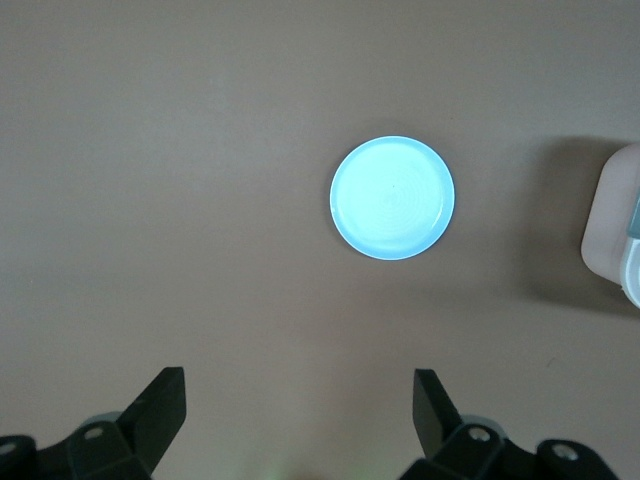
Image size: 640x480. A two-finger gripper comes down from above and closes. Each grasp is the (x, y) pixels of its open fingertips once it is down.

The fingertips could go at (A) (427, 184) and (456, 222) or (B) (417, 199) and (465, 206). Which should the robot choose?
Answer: B

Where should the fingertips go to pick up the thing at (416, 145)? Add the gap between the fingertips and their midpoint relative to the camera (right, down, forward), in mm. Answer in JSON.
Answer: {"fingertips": [[425, 206], [454, 210]], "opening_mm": 45, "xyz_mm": [179, -55, 594]}

